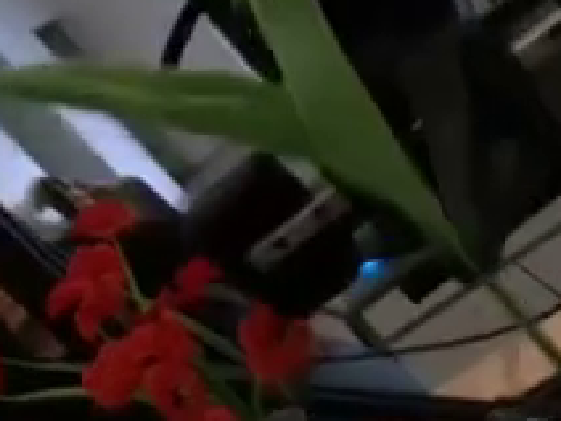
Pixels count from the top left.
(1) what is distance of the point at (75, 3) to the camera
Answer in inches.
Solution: 199 in
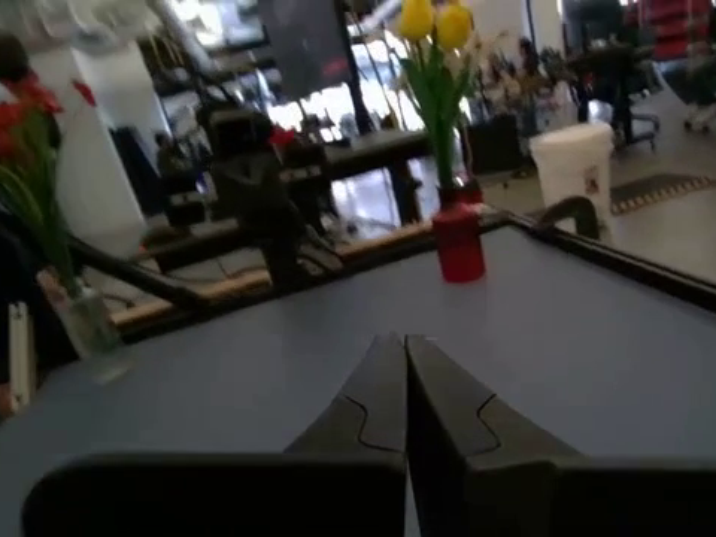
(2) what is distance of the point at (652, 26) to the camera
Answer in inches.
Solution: 171 in
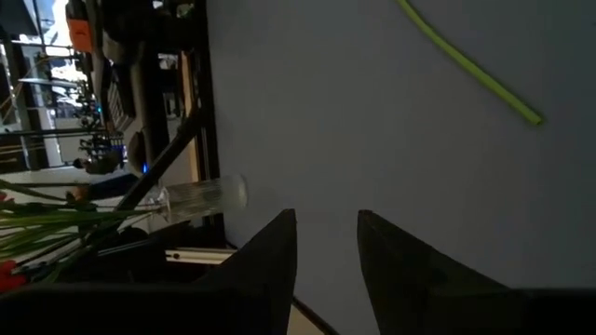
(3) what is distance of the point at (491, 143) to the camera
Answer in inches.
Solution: 7 in
